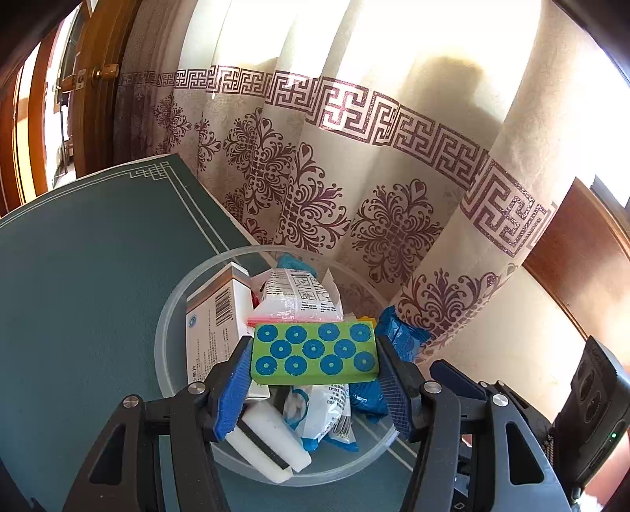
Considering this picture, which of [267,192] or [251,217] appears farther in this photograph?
[251,217]

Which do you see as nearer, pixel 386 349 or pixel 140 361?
pixel 386 349

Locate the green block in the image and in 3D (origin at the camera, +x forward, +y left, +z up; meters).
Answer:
(315, 353), at (0.108, 0.001, -0.035)

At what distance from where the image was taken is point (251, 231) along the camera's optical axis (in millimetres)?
381

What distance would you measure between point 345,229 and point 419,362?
0.188 m

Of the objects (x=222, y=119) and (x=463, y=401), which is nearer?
(x=463, y=401)

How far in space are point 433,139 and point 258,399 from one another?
27.2 cm

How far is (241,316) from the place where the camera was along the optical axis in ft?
0.495

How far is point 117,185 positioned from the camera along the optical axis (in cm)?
28.7

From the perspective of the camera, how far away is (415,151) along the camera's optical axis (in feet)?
0.718

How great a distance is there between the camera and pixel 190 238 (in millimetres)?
270

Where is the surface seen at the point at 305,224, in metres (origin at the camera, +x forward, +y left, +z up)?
(0.252, 0.012, 0.055)

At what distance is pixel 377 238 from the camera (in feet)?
0.985

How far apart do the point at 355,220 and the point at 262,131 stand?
6.75 inches

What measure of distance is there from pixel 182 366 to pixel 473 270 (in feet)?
0.789

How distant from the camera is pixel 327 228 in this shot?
25.0cm

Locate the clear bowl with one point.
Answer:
(165, 343)

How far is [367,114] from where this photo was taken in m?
0.167

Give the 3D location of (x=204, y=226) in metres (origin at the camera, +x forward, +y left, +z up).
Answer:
(0.292, 0.148, 0.066)
